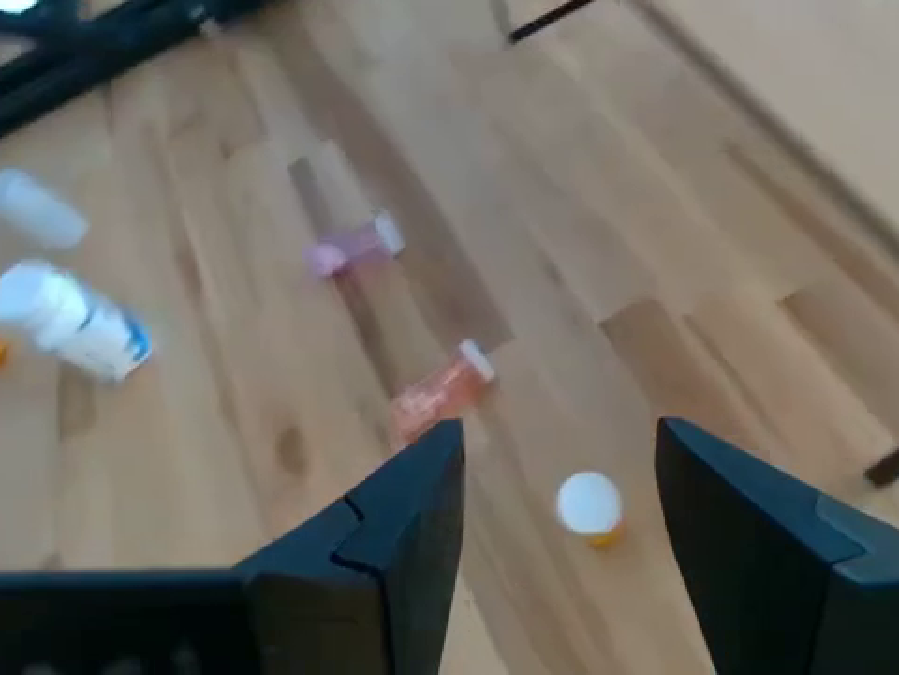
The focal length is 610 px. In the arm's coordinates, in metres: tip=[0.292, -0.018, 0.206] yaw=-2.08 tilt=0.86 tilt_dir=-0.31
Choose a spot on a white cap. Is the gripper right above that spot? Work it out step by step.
White cap: pixel (589, 505)
Where the gripper would land: (633, 576)
Gap right in the picture ≈ -0.013 m
Gap up in the picture ≈ 0.021 m
Picture right, in the arm's axes = (cos(yaw), sin(yaw)) = (cos(-2.08), sin(-2.08)) = (-0.487, -0.873)
Picture up, in the arm's axes = (-sin(yaw), cos(yaw)) = (0.873, -0.487)
Move = gap right × picture right + gap up × picture up = -0.013 × (-0.487, -0.873) + 0.021 × (0.873, -0.487) = (0.025, 0.001) m
Target = tip + move = (0.292, -0.018) + (0.025, 0.001) = (0.317, -0.017) m
Length of the move = √(0.025² + 0.001²) = 0.025 m
Lined up (within 0.02 m)? 0.025 ≥ 0.02, so no
